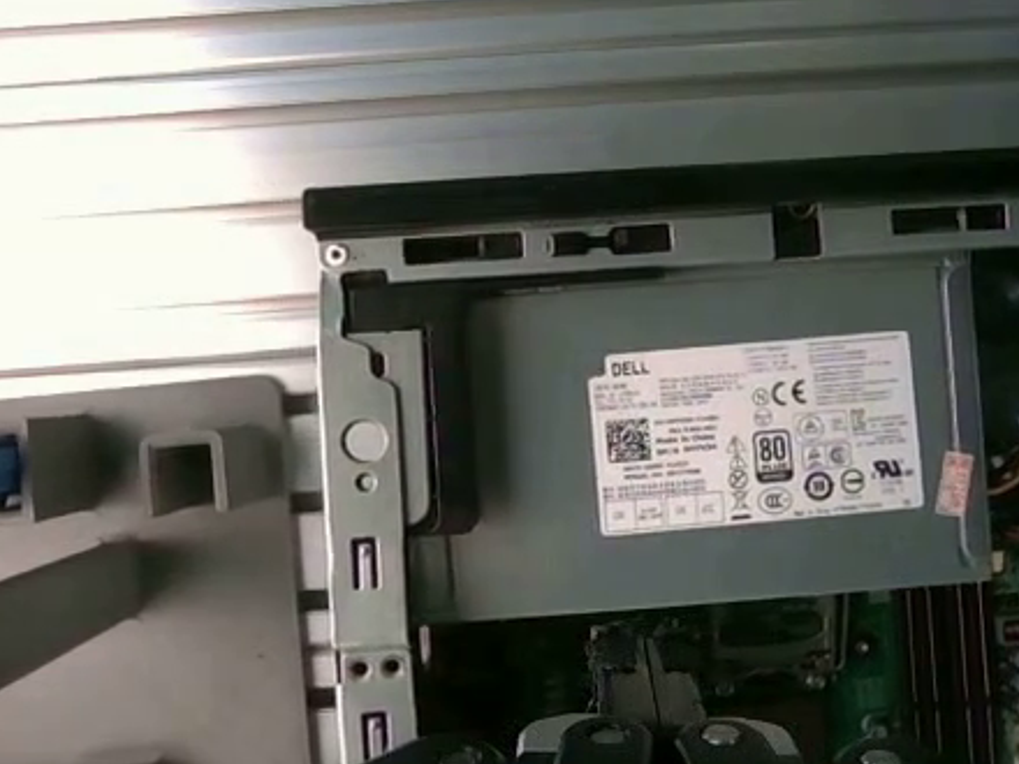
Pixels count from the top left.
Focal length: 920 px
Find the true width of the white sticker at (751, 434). 42 millimetres
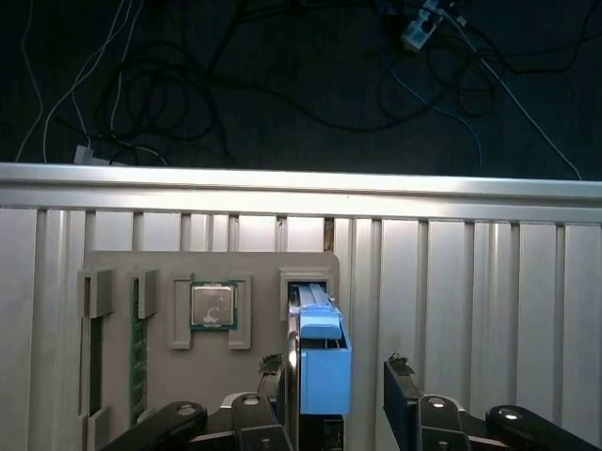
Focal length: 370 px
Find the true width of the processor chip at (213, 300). 34 millimetres
